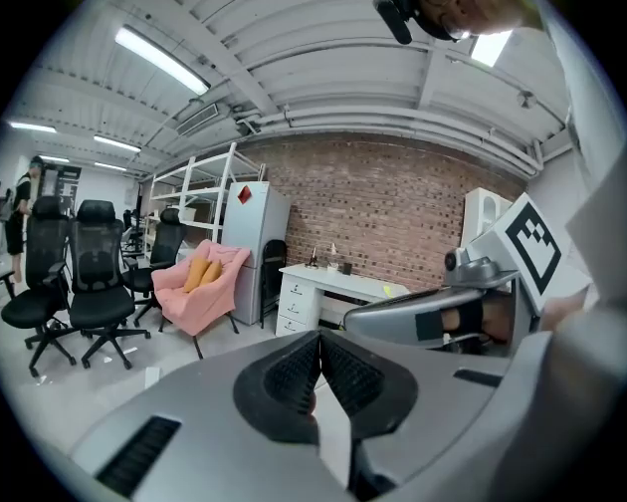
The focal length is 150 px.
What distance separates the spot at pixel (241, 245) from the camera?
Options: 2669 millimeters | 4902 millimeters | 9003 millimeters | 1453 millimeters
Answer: 1453 millimeters
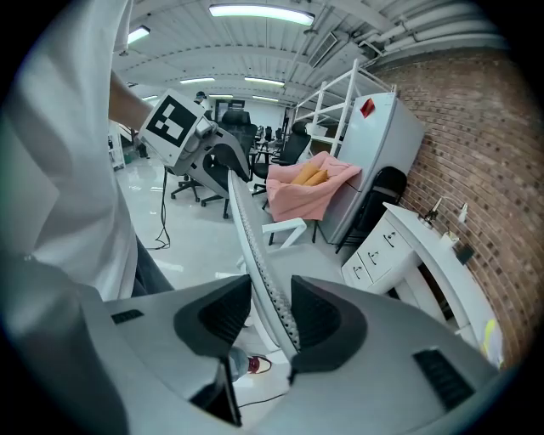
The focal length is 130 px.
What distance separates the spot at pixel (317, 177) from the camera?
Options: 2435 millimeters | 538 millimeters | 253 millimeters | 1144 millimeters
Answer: 1144 millimeters
